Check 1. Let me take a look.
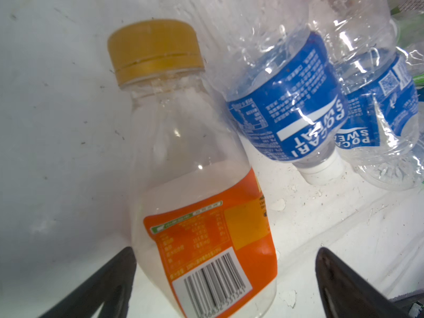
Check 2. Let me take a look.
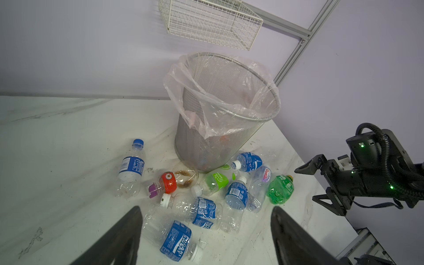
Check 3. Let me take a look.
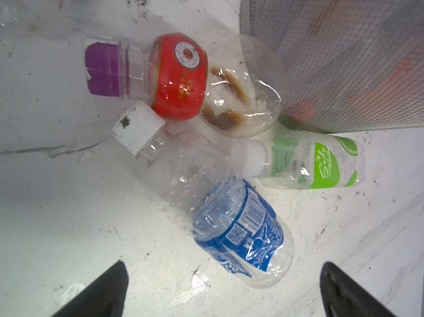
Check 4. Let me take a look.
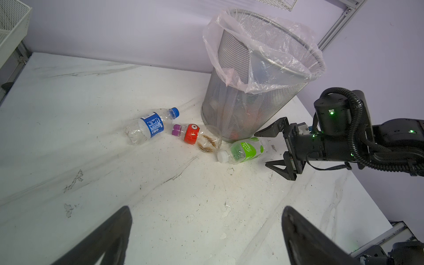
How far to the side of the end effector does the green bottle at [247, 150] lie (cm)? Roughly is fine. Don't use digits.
Right: twelve centimetres.
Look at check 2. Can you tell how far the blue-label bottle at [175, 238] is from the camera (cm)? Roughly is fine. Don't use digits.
Thirty-two centimetres.
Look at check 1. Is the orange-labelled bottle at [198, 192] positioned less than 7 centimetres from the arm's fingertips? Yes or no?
Yes.
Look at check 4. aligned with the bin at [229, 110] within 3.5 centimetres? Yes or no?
No.
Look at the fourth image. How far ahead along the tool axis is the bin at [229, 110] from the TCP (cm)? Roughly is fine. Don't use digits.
Thirty-two centimetres.
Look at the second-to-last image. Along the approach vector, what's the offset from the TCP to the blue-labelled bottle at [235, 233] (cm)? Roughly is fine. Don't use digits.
Four centimetres.
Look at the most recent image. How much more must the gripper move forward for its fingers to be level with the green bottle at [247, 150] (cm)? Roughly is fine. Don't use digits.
Thirty centimetres.
